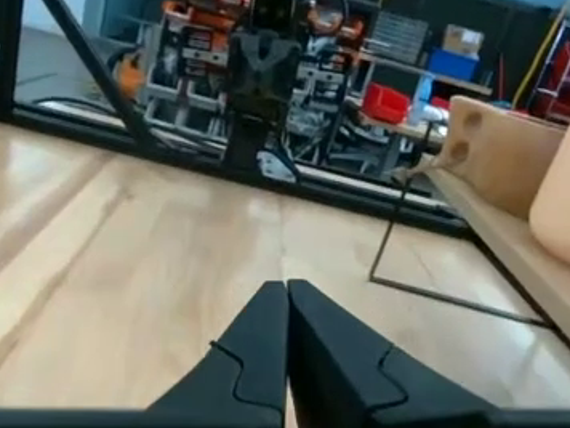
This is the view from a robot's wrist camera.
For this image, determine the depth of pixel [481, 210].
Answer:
37.6 cm
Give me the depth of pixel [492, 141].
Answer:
40.5 cm
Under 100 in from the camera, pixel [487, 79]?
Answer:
No
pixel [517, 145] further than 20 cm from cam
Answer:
Yes
